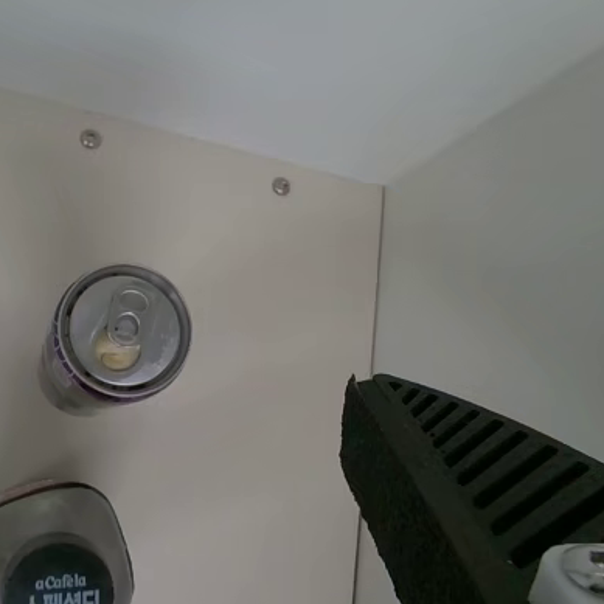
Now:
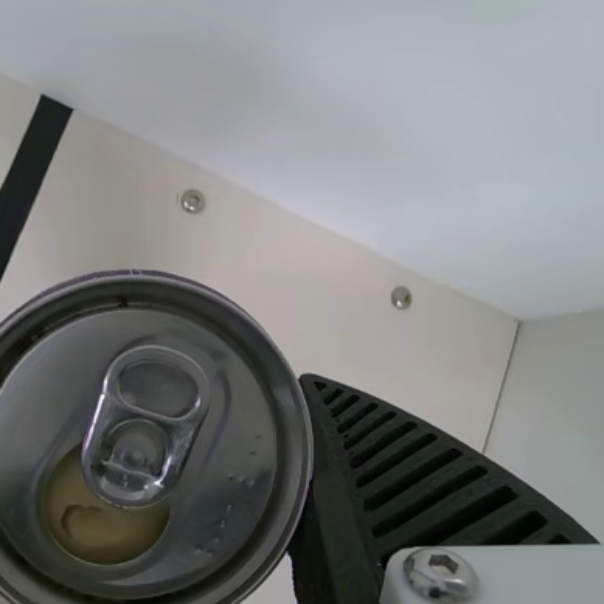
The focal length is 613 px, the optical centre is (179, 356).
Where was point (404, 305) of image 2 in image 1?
[284, 191]
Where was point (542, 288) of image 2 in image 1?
[386, 149]
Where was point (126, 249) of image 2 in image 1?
[44, 189]
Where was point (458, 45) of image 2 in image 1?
out of view
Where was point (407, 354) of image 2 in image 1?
[296, 231]
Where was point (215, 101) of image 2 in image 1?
[84, 47]
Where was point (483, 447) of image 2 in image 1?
[377, 295]
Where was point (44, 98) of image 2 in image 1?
out of view
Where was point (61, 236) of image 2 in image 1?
out of view
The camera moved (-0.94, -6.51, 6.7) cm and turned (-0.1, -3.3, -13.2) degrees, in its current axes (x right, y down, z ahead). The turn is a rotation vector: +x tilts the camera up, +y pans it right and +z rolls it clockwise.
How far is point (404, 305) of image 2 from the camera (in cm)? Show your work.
Same point in image 1: (284, 191)
Lens distortion: small
Without the rotation = (284, 191) rotated by (0.1, 3.3, 13.2) degrees = (356, 220)
Shift in y = 220 - 305 = -85 px
Pixels from centre = 220 - 356 = -136 px
Depth = (focal length * move down - pixels from centre * move ahead) / shift = (613 * (-6.51) - (-136) * 6.7) / (-85) = (-3990.63 - (-911.2)) / (-85) = -3079.43 / (-85) = 36.2 cm
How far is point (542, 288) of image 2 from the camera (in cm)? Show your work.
Same point in image 1: (386, 149)
Lens distortion: small
Without the rotation = (386, 149) rotated by (0.1, 3.3, 13.2) degrees = (469, 201)
Shift in y = 201 - 288 = -87 px
Pixels from centre = 201 - 356 = -155 px
Depth = (focal length * move down - pixels from centre * move ahead) / shift = (613 * (-6.51) - (-155) * 6.7) / (-87) = (-3990.63 - (-1038.5)) / (-87) = -2952.13 / (-87) = 33.9 cm
